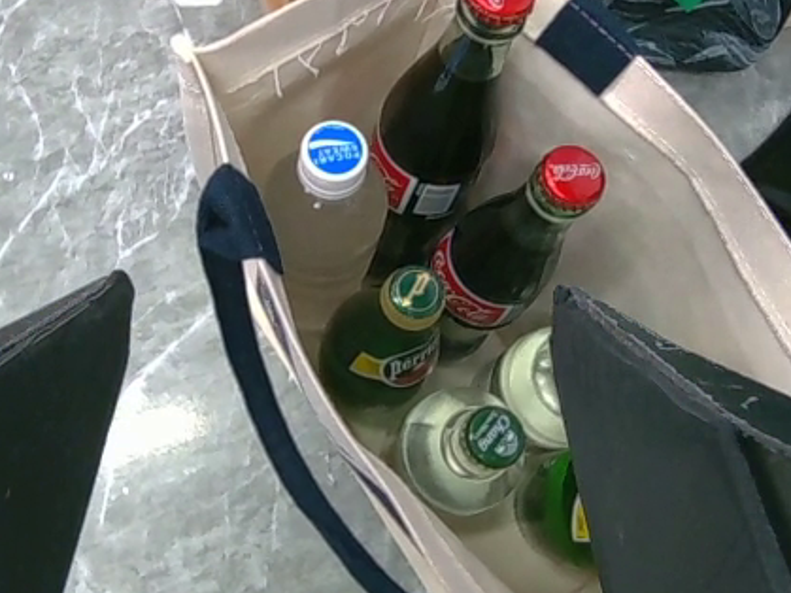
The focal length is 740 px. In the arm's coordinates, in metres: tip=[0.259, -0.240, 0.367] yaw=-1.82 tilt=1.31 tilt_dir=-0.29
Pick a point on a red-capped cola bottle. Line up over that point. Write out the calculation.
Red-capped cola bottle: at (495, 261)
Where the gripper would land: (277, 437)
Error right in the image ≈ 0.095 m
Error up in the image ≈ 0.080 m
Image right, in the arm's axes = (cos(yaw), sin(yaw)) = (cos(-1.82), sin(-1.82)) = (-0.247, -0.969)
Image up, in the arm's axes = (-sin(yaw), cos(yaw)) = (0.969, -0.247)
Move = error right * image right + error up * image up = 0.095 * (-0.247, -0.969) + 0.080 * (0.969, -0.247) = (0.054, -0.112) m
Goal = tip + move = (0.259, -0.240) + (0.054, -0.112) = (0.313, -0.352) m
Distance to move = sqrt(0.054^2 + (-0.112)^2) = 0.124 m
Lined up before moving (within 0.02 m)? 0.124 >= 0.02, so no
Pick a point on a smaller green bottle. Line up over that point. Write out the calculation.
Smaller green bottle: at (378, 352)
Where the gripper would land: (277, 437)
Error right in the image ≈ 0.047 m
Error up in the image ≈ 0.043 m
Image right, in the arm's axes = (cos(yaw), sin(yaw)) = (cos(-1.82), sin(-1.82)) = (-0.247, -0.969)
Image up, in the arm's axes = (-sin(yaw), cos(yaw)) = (0.969, -0.247)
Move = error right * image right + error up * image up = 0.047 * (-0.247, -0.969) + 0.043 * (0.969, -0.247) = (0.030, -0.056) m
Goal = tip + move = (0.259, -0.240) + (0.030, -0.056) = (0.289, -0.296) m
Distance to move = sqrt(0.030^2 + (-0.056)^2) = 0.064 m
Lined up before moving (within 0.02 m)? 0.064 >= 0.02, so no
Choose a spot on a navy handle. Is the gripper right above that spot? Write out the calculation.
Navy handle: at (231, 223)
Where the gripper would land: (277, 437)
Error right in the image ≈ -0.027 m
Error up in the image ≈ 0.054 m
Image right, in the arm's axes = (cos(yaw), sin(yaw)) = (cos(-1.82), sin(-1.82)) = (-0.247, -0.969)
Image up, in the arm's axes = (-sin(yaw), cos(yaw)) = (0.969, -0.247)
Move = error right * image right + error up * image up = -0.027 * (-0.247, -0.969) + 0.054 * (0.969, -0.247) = (0.059, 0.013) m
Goal = tip + move = (0.259, -0.240) + (0.059, 0.013) = (0.318, -0.227) m
Distance to move = sqrt(0.059^2 + 0.013^2) = 0.060 m
Lined up (within 0.02 m)? 0.060 >= 0.02, so no
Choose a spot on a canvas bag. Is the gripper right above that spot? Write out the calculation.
Canvas bag: at (684, 252)
Where the gripper would land: (277, 437)
Error right in the image ≈ 0.179 m
Error up in the image ≈ 0.082 m
Image right, in the arm's axes = (cos(yaw), sin(yaw)) = (cos(-1.82), sin(-1.82)) = (-0.247, -0.969)
Image up, in the arm's axes = (-sin(yaw), cos(yaw)) = (0.969, -0.247)
Move = error right * image right + error up * image up = 0.179 * (-0.247, -0.969) + 0.082 * (0.969, -0.247) = (0.035, -0.194) m
Goal = tip + move = (0.259, -0.240) + (0.035, -0.194) = (0.294, -0.434) m
Distance to move = sqrt(0.035^2 + (-0.194)^2) = 0.197 m
Lined up (within 0.02 m)? 0.197 >= 0.02, so no
